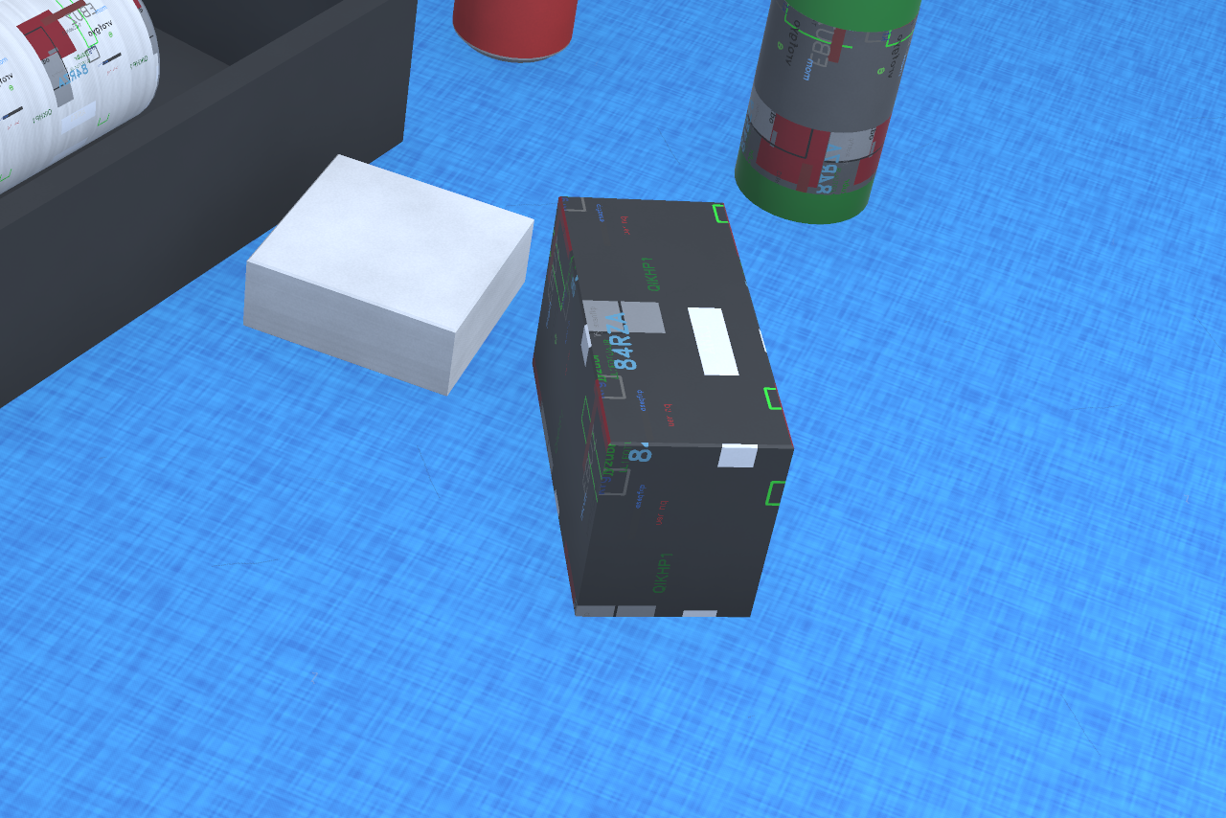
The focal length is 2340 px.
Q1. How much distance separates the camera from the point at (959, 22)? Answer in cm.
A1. 109.7 cm

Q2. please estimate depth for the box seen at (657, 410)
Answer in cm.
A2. 73.1 cm

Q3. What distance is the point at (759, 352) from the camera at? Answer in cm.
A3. 76.1 cm

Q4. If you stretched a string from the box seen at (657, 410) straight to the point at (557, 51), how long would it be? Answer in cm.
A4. 32.7 cm

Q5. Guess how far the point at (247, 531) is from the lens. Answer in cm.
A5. 77.3 cm

